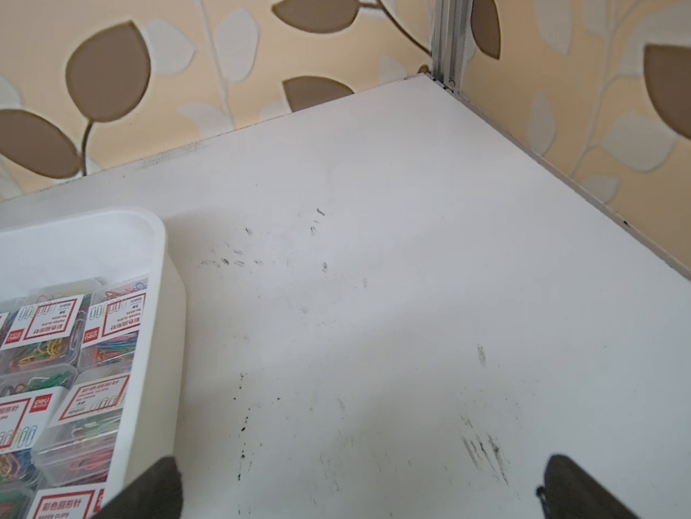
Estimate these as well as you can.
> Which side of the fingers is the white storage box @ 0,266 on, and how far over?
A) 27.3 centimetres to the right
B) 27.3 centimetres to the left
B
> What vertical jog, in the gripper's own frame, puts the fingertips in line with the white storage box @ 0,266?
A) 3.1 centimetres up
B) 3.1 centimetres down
B
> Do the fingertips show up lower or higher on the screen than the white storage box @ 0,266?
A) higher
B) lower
B
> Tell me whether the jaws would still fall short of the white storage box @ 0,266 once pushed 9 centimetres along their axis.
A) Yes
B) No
A
